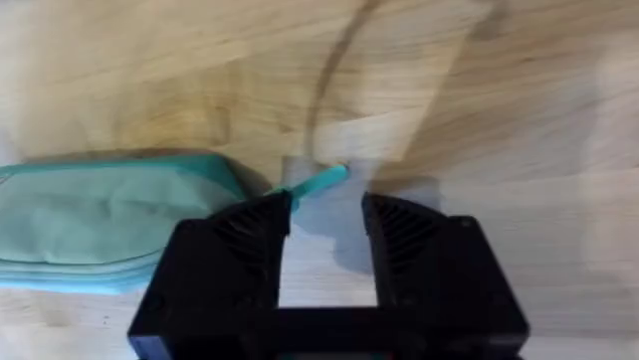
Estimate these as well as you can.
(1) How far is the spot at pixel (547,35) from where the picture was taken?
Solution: Around 0.164 meters.
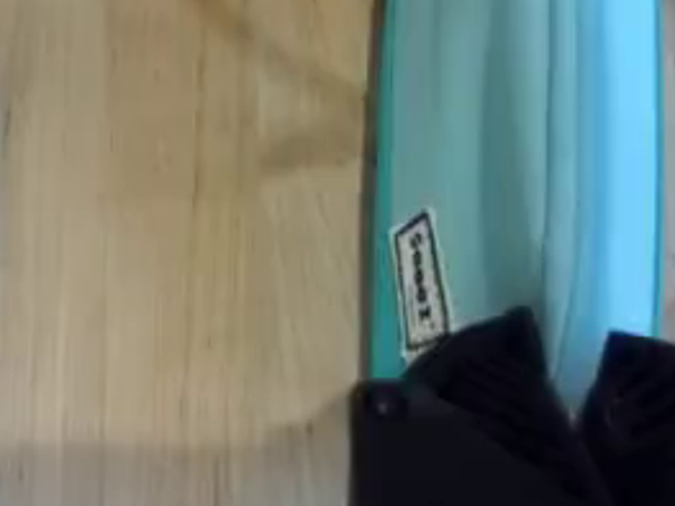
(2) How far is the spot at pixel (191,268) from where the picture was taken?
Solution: Around 0.278 meters.
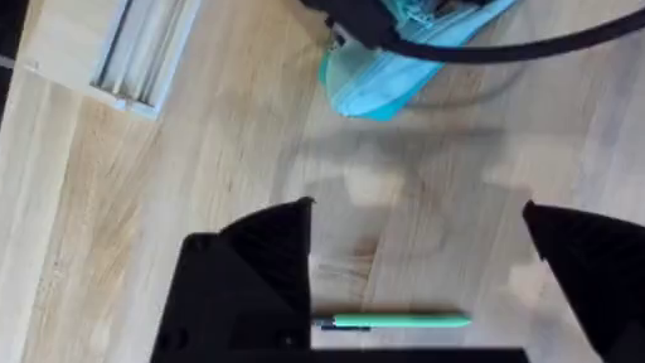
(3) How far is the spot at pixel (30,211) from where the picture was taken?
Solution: Around 0.468 meters.
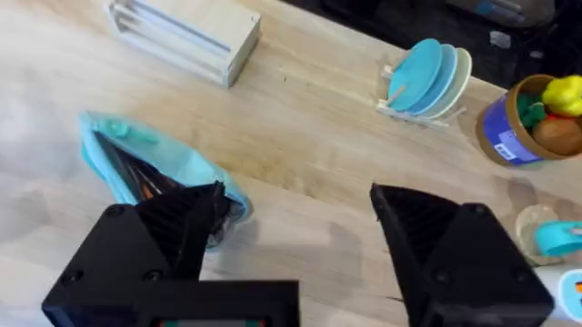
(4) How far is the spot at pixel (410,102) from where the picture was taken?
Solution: Around 0.490 meters.
